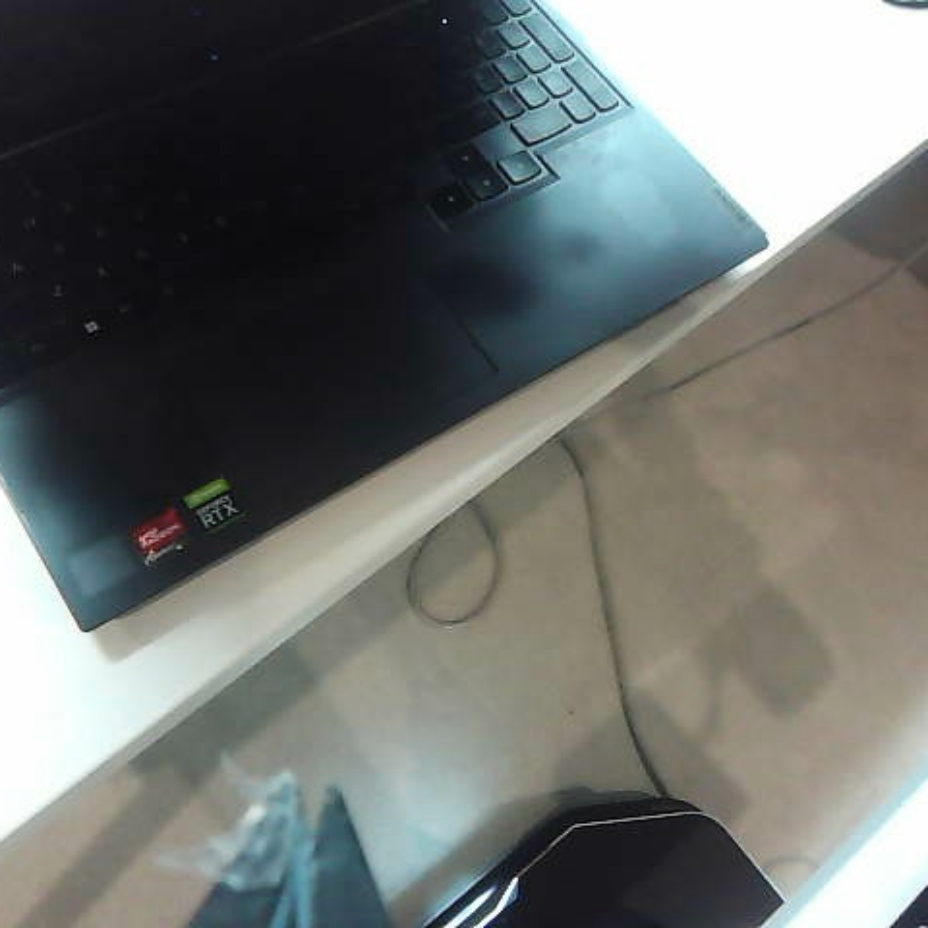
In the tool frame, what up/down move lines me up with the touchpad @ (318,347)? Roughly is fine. Down: 6 centimeters.
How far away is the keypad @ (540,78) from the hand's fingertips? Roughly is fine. Around 44 centimeters.
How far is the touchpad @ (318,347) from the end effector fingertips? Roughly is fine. Around 29 centimeters.
